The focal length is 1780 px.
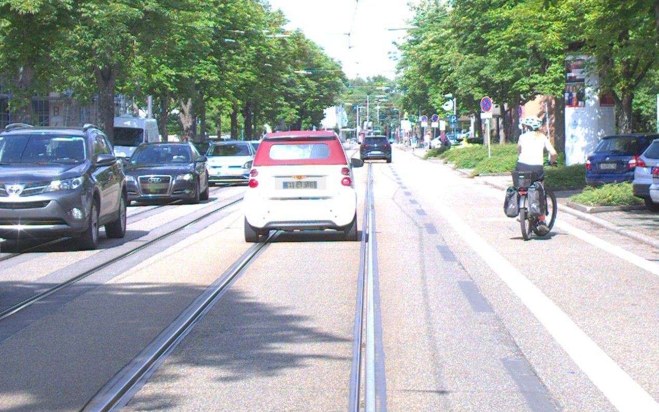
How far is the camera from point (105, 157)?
24.4 metres

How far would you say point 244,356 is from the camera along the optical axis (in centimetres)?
1223

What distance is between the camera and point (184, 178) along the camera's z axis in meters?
39.3

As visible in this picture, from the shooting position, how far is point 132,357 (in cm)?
1214

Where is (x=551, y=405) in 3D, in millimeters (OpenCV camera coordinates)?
(1243, 1113, 9985)

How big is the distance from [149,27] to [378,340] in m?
50.1

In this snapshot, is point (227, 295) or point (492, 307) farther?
point (227, 295)

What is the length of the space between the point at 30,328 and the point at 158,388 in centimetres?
358

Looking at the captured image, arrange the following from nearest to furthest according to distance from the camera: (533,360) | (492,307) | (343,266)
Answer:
1. (533,360)
2. (492,307)
3. (343,266)

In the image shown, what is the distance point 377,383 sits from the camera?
10.9 m

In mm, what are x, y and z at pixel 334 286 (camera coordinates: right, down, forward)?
(52, 779, 17522)

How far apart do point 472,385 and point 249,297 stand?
6001 millimetres

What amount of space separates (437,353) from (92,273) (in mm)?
7804

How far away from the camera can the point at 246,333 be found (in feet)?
45.0

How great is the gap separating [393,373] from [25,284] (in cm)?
754

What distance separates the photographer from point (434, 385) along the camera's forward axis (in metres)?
10.8

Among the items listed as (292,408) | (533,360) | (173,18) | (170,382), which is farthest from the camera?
(173,18)

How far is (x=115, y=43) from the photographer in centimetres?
5806

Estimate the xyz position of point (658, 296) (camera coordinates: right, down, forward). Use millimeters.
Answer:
(3090, 846, 16684)

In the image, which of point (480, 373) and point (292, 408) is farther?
point (480, 373)

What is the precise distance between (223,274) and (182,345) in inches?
244

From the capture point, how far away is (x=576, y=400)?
1029cm

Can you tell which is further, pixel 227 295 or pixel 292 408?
pixel 227 295
